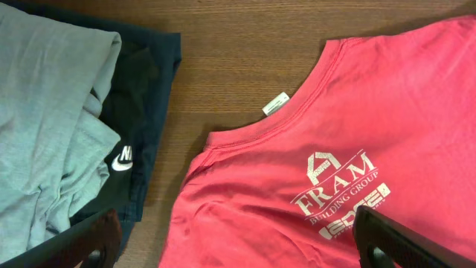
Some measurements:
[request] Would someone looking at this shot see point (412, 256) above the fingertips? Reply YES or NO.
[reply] NO
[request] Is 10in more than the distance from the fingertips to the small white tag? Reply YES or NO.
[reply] YES
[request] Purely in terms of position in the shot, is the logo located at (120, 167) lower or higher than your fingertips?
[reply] higher
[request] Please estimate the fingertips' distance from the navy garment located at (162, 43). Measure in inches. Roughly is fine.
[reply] 8in
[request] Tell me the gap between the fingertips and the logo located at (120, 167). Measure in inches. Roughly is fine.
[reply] 7in
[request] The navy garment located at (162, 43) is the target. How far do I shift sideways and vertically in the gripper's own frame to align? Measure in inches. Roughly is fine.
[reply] left 3in, up 2in
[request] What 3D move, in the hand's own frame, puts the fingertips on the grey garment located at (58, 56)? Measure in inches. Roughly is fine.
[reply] left 6in, up 2in, forward 5in
